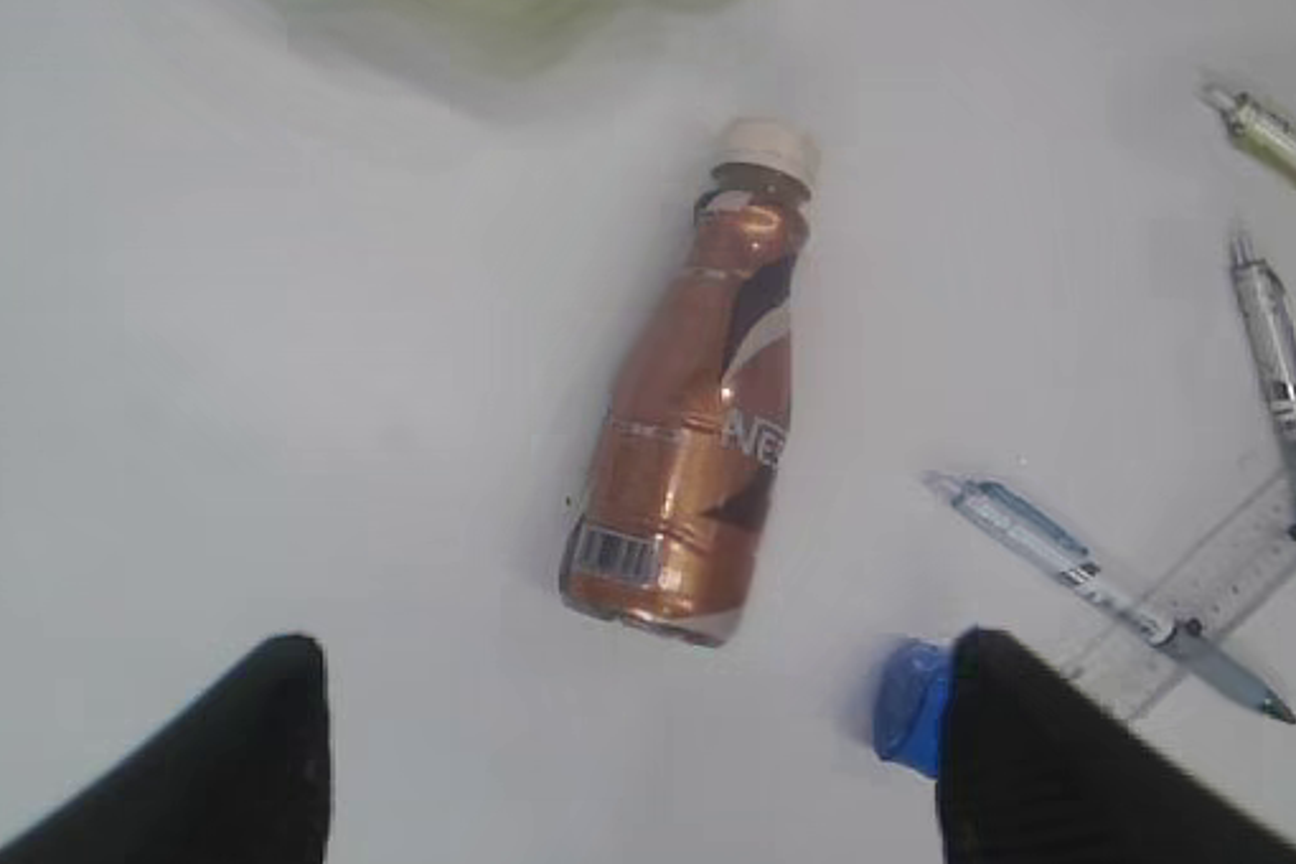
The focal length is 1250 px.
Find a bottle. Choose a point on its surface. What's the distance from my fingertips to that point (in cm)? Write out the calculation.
Where the fingertips would meet: at (638, 722), depth ≈ 12.0 cm
Bottle: at (695, 433), depth ≈ 36.2 cm
Ahead = object depth - fingertip depth = 36.2 - 12.0 = 24.2 cm
Right of the fingertips ≈ 2.1 cm
Down from the fingertips ≈ -2.0 cm
Total distance = √(ahead² + right² + down²) = √(24.2² + 2.1² + (-2.0)²) = 24.4 cm
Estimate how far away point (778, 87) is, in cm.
43.3
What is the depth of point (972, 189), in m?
0.437
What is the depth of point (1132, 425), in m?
0.434
